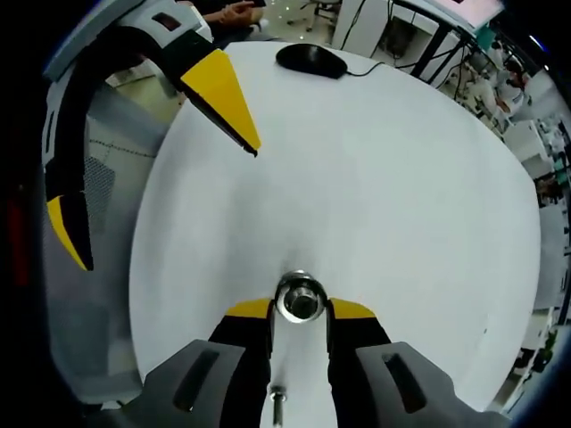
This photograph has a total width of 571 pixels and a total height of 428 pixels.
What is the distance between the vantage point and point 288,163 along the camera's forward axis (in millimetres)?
193

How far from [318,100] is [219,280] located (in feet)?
0.80

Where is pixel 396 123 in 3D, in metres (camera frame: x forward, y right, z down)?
(0.213, 0.146, -0.133)

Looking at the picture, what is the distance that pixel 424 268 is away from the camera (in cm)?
17.8

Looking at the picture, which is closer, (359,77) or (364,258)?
(364,258)

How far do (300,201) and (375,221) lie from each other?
0.267 feet

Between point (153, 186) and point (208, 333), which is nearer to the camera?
point (208, 333)

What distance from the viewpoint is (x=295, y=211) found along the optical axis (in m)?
0.18

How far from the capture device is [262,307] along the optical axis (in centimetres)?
9.2

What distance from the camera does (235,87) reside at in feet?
0.21

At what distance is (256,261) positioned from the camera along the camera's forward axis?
17.4 centimetres

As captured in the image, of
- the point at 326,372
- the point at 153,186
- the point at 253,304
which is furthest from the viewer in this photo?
the point at 153,186

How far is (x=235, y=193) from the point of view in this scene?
18.5 cm

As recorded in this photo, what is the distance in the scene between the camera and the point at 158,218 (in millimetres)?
177

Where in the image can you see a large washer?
(301,298)

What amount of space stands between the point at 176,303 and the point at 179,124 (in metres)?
0.23

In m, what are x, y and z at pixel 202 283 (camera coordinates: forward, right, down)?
(0.167, -0.091, 0.066)

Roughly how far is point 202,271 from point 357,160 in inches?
8.00
